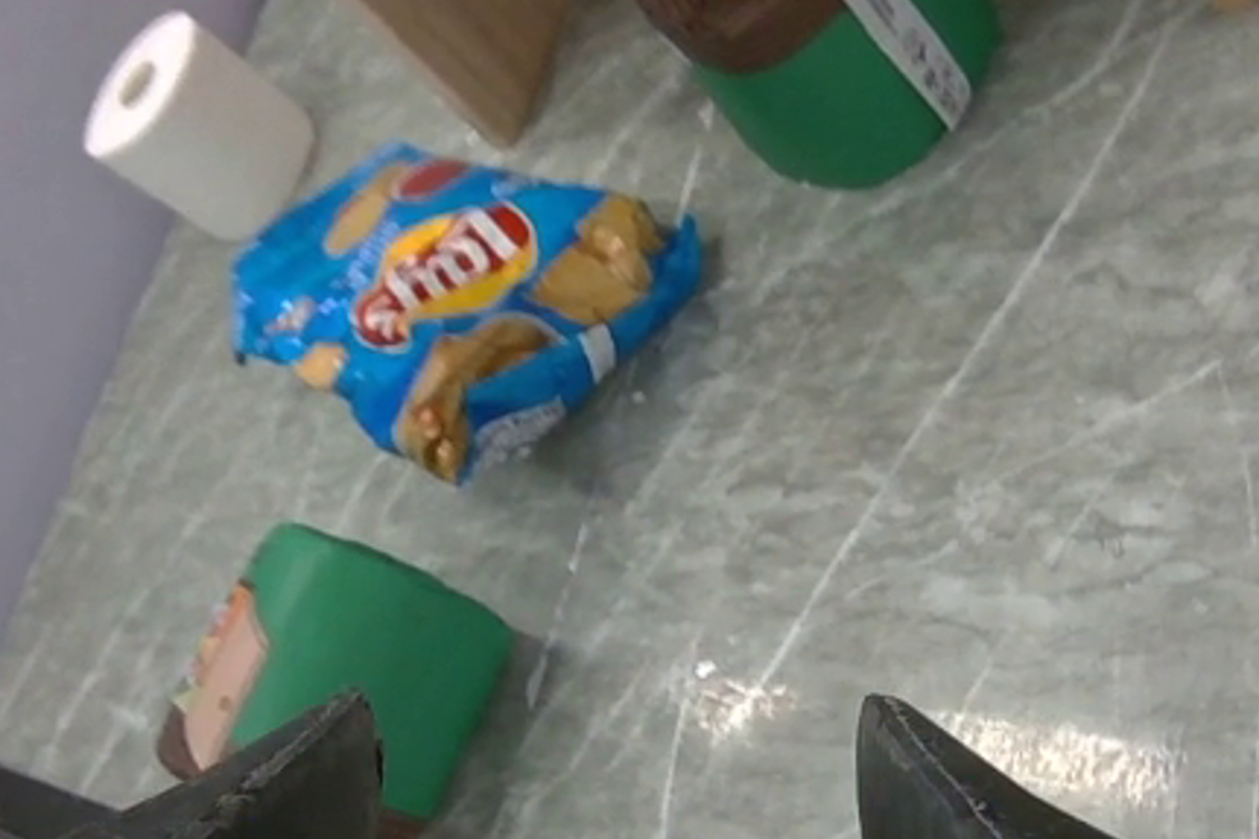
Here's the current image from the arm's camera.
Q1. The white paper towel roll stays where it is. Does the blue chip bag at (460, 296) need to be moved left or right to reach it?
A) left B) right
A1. A) left

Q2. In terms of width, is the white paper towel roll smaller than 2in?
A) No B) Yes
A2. A) No

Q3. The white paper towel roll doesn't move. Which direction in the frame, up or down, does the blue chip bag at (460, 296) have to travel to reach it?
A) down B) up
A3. B) up

